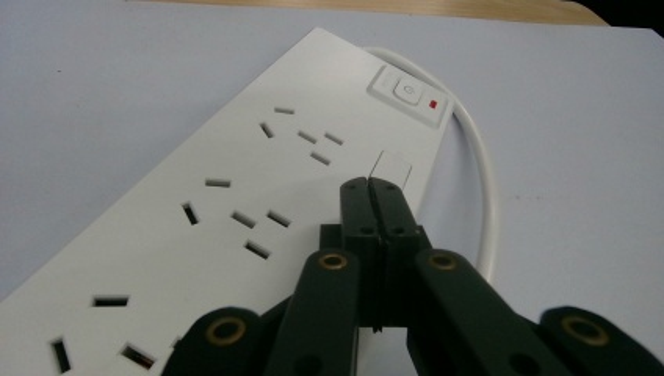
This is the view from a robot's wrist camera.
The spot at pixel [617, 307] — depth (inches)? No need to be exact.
6 in
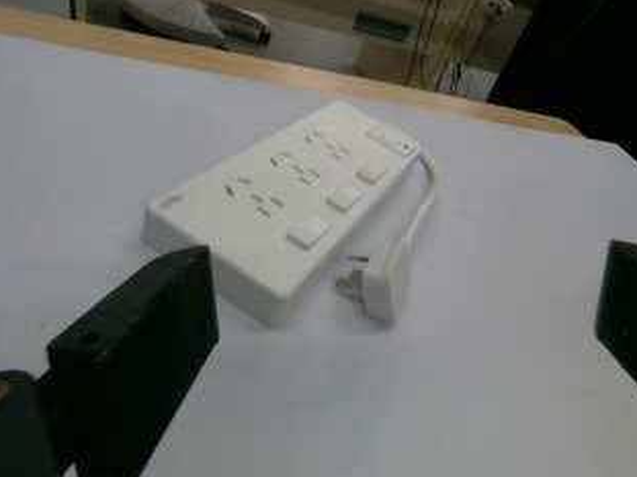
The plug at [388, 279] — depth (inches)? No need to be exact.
9 in
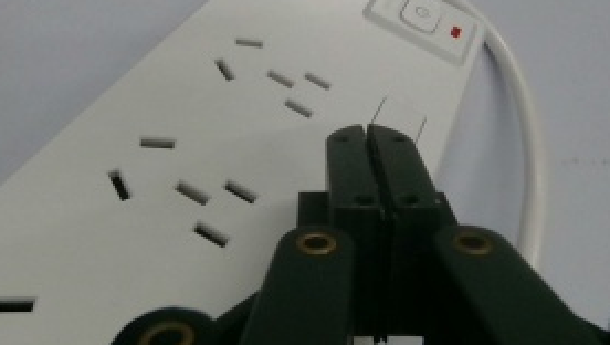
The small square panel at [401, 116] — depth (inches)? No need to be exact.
5 in
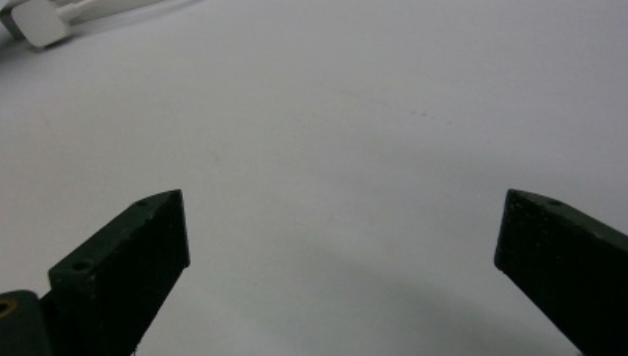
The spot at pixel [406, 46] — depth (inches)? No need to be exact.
9 in
